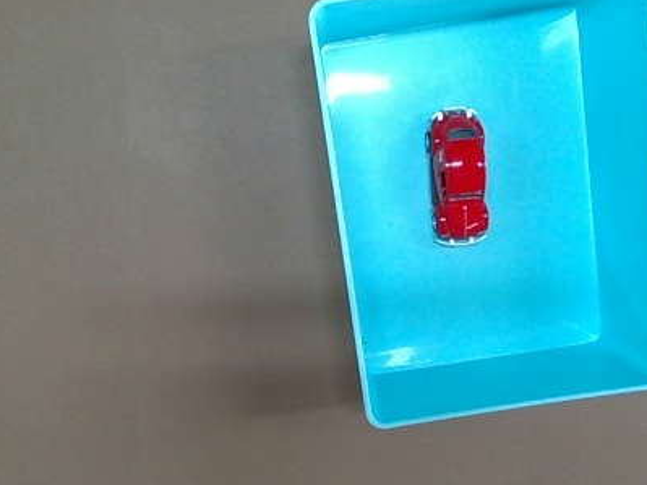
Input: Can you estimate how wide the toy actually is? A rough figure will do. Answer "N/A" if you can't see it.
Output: Approx. 43 millimeters.
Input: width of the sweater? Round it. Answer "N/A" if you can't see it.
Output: N/A
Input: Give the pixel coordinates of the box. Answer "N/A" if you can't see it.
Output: (626, 166)
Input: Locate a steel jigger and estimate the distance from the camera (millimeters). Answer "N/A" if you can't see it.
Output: N/A
